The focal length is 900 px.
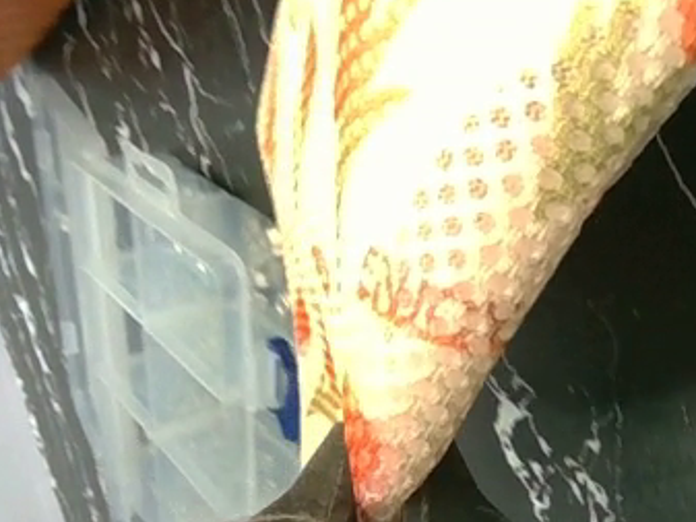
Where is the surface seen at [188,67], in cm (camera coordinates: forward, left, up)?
(35.8, 6.0, 7.3)

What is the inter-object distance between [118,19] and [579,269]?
10.62 inches

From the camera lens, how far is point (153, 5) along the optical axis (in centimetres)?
37.3

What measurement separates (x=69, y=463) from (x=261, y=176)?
425 millimetres

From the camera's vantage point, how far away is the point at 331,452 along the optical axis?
0.410 feet

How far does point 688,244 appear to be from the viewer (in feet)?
0.59

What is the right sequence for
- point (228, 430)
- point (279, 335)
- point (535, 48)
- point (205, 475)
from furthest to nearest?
point (205, 475) > point (228, 430) > point (279, 335) > point (535, 48)

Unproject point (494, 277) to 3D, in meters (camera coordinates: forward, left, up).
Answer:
(0.094, -0.016, -0.002)

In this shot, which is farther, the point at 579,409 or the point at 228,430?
the point at 228,430

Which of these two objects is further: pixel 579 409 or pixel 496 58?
pixel 579 409

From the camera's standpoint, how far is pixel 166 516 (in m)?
0.41

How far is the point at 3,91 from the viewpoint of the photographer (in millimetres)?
580

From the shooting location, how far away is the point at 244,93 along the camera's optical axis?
326 mm

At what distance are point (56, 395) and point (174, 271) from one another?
0.32 meters

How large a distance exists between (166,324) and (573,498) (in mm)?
215

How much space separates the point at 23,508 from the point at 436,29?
726 mm

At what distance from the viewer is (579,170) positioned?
0.09 metres

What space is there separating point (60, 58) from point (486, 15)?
42.6cm

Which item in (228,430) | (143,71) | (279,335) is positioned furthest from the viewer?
(143,71)

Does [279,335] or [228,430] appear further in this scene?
[228,430]

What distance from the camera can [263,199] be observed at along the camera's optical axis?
33.1 cm

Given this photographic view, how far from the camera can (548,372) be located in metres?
0.22

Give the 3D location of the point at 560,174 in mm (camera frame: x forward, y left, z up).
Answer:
(91, -22, 9)
